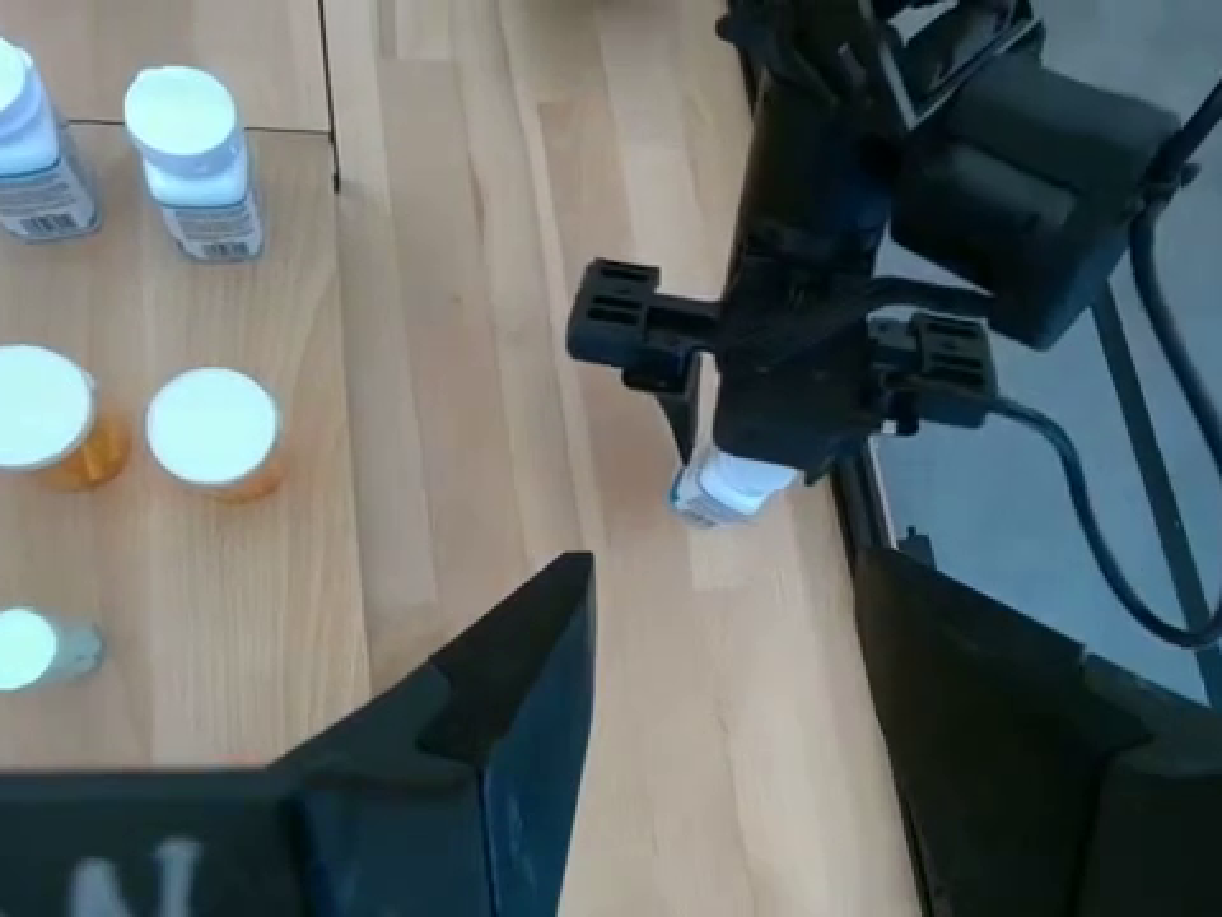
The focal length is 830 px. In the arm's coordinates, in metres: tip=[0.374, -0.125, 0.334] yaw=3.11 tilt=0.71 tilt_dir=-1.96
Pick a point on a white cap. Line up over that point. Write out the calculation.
White cap: at (16, 398)
Spot straight below the gripper: (485, 677)
Gap right in the picture ≈ -0.178 m
Gap up in the picture ≈ 0.090 m
Picture right, in the arm's axes = (cos(yaw), sin(yaw)) = (cos(3.11), sin(3.11)) = (-1.000, 0.032)
Picture up, in the arm's axes = (-sin(yaw), cos(yaw)) = (-0.032, -1.000)
Move = gap right · picture right + gap up · picture up = -0.178 · (-1.000, 0.032) + 0.090 · (-0.032, -1.000) = (0.175, -0.096) m
Goal = tip + move = (0.374, -0.125) + (0.175, -0.096) = (0.549, -0.221) m
Length of the move = √(0.175² + (-0.096)²) = 0.200 m
Lined up before moving (within 0.02 m)? 0.200 ≥ 0.02, so no
